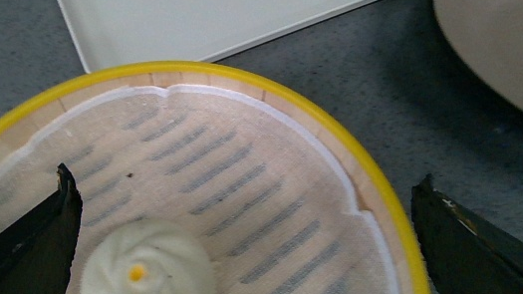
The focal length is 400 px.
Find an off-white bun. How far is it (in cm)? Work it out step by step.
Position in the image: (148, 285)
Edge pixels: (82, 283), (214, 283)
Size in the image = 214 - 82 = 132 px
True size ≈ 5.5 cm
Depth = focal length × true size / size in the image = 400 × 5.5 / 132 = 16.7 cm
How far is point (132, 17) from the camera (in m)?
0.348
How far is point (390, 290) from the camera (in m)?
0.163
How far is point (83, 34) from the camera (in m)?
0.332
